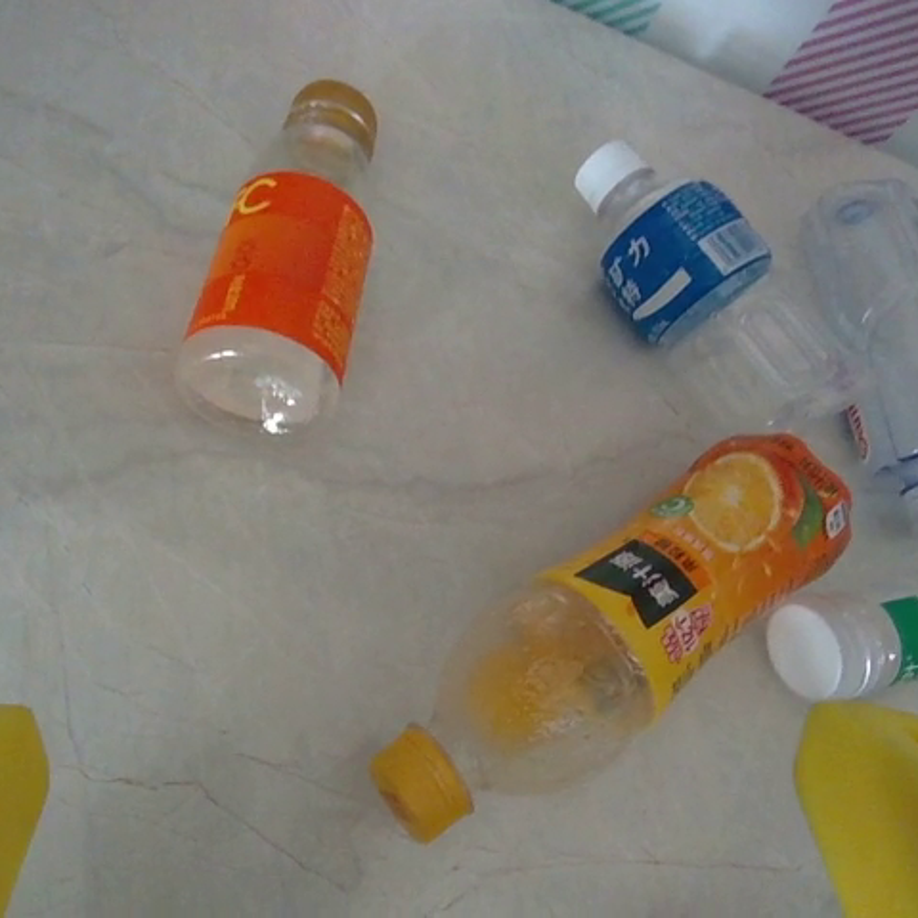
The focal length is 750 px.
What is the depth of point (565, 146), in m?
0.406
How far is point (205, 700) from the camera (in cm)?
25.5
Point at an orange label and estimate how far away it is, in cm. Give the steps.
Position in the image: (285, 276)
Endpoints: (219, 246), (363, 288)
Span in the image = √((363 − 219)² + (288 − 246)²) = 150 px
Physical span ≈ 5.4 cm
Depth = focal length × physical span / span in the image = 750 × 5.4 / 150 = 27.0 cm
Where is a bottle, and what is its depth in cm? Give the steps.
Position in the image: (567, 668)
Endpoints: (558, 566), (662, 710)
Span in the image = √((662 − 558)² + (710 − 566)²) = 178 px
Physical span ≈ 5.6 cm
Depth = focal length × physical span / span in the image = 750 × 5.6 / 178 = 23.6 cm
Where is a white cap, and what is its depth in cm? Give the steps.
Position in the image: (612, 161)
Endpoints: (581, 193), (633, 149)
Span in the image = √((633 − 581)² + (193 − 149)²) = 68 px
Physical span ≈ 3.0 cm
Depth = focal length × physical span / span in the image = 750 × 3.0 / 68 = 33.1 cm
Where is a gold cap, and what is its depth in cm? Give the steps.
Position in the image: (414, 773)
Endpoints: (391, 744), (449, 824)
Span in the image = √((449 − 391)² + (824 − 744)²) = 99 px
Physical span ≈ 2.8 cm
Depth = focal length × physical span / span in the image = 750 × 2.8 / 99 = 21.2 cm
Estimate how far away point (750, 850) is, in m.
0.281
